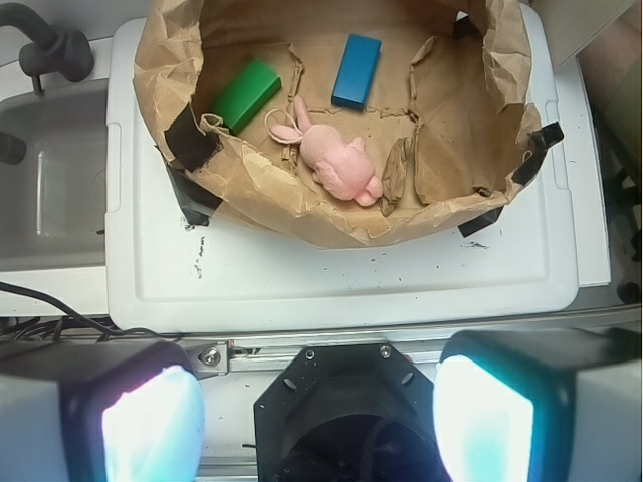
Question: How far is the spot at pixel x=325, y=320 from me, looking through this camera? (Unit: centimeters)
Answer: around 28.2 cm

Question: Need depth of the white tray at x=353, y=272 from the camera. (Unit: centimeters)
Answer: around 28.4 cm

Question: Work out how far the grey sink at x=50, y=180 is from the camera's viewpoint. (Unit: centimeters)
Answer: around 30.2 cm

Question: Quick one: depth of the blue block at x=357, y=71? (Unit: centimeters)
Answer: around 27.9 cm

